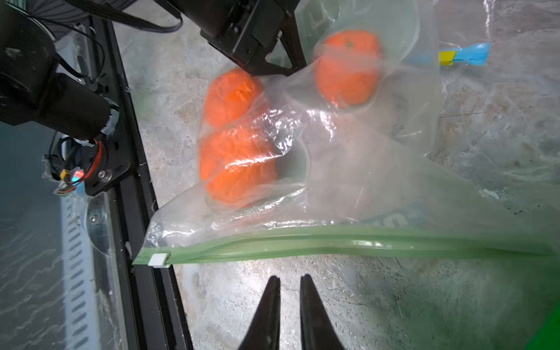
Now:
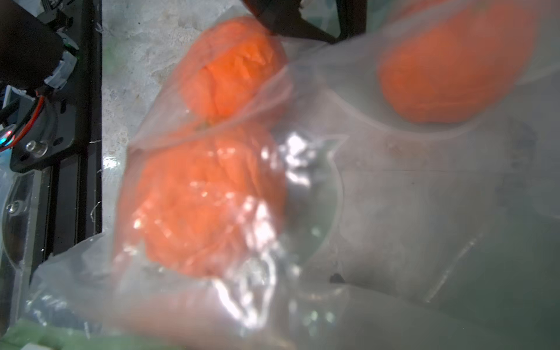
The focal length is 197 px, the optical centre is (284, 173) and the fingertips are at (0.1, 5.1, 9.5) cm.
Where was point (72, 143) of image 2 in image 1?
[129, 167]
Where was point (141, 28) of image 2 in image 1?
[159, 83]
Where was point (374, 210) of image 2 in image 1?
[328, 161]
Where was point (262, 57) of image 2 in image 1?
[249, 88]
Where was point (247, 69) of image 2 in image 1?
[243, 95]
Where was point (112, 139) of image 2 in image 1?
[154, 159]
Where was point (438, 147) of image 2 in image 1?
[358, 118]
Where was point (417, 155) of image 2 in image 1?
[347, 126]
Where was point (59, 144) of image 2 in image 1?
[119, 170]
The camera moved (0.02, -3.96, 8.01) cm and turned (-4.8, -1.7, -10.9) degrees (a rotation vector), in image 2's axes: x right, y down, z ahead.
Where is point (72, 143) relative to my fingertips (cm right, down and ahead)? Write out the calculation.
Same point in image 1: (129, 167)
Lens distortion: small
Corrected for the turn = (129, 167) rotated by (4.8, 1.7, 10.9) degrees = (142, 122)
Shift in x = 142 − 72 = 70 px
Pixels from centre = 142 − 284 = -142 px
Depth = (focal length × move right − pixels from centre × move ahead) ÷ shift = (197 × 0.02 − (-142) × 8.01) ÷ 70 = (3.94 − (-1137.42)) ÷ 70 = 1141.36 ÷ 70 = 16.3 cm
Right of the camera ≈ -17.7 cm
Down from the camera ≈ -2.3 cm
From the fingertips = (right, down, depth) − fingertips = (-17.7, -2.3, 16.3) − (0.1, 5.1, 9.5) = (-17.8, -7.4, 6.8) cm
Would closing now pinch that exact spot? no
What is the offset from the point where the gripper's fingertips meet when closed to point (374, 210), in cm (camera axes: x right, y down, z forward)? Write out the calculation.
Same point in image 1: (328, 161)
Lens distortion: small
Corrected for the turn = (328, 161) rotated by (4.8, 1.7, 10.9) degrees = (338, 154)
Shift in y = 154 − 210 = -56 px
Pixels from centre = 154 − 173 = -19 px
Depth = (focal length × move down − pixels from centre × move ahead) ÷ shift = (197 × (-3.96) − (-19) × 8.01) ÷ (-56) = (-780.12 − (-152.19)) ÷ (-56) = -627.93 ÷ (-56) = 11.2 cm
Right of the camera = (x − centre x) × depth ÷ focal length = (374 − 284) × 11.2 ÷ 197 = 5.1 cm
Down from the camera = (y − centre y) × depth ÷ focal length = (210 − 173) × 11.2 ÷ 197 = 2.1 cm
From the fingertips = (right, down, depth) − fingertips = (5.1, 2.1, 11.2) − (0.1, 5.1, 9.5) = (5.0, -3.0, 1.7) cm
Would closing now pinch that exact spot? no
